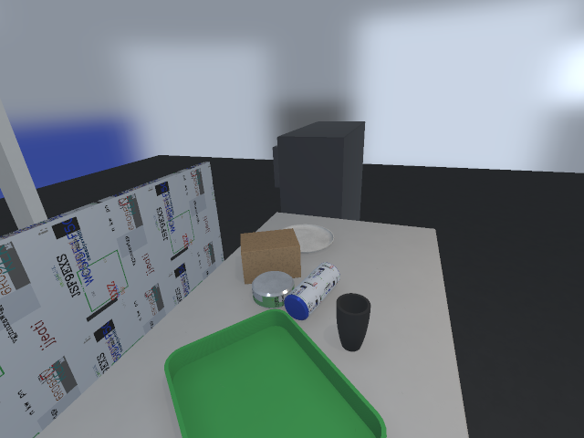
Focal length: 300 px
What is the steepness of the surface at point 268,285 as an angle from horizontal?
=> 0 degrees
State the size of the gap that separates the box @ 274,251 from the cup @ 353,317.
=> 18cm
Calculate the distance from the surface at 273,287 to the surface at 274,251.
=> 8cm
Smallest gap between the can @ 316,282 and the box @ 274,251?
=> 4cm
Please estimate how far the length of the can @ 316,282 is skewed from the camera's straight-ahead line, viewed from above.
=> 35 degrees
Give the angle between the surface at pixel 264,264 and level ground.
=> 90 degrees
